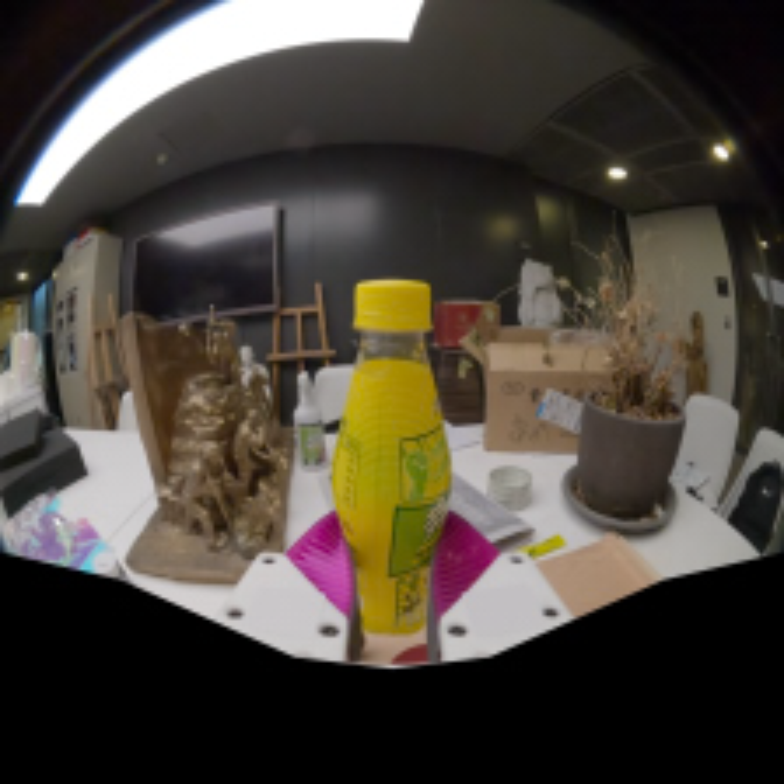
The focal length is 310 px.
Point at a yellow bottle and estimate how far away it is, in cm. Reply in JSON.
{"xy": [390, 470], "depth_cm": 10.2}
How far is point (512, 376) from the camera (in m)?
0.71
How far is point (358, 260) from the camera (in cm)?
219.9
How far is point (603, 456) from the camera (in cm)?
40.6
